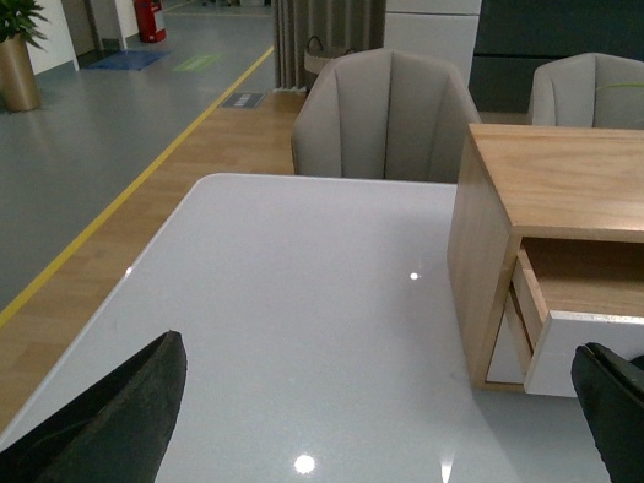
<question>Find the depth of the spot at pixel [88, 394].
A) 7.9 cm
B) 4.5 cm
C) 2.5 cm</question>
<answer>A</answer>
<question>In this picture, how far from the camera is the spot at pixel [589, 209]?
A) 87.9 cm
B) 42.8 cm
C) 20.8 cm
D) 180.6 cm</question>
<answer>B</answer>
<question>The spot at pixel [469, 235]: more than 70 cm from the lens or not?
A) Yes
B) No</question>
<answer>B</answer>
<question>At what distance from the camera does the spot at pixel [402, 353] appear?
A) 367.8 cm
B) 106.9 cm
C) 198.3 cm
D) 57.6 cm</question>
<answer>D</answer>
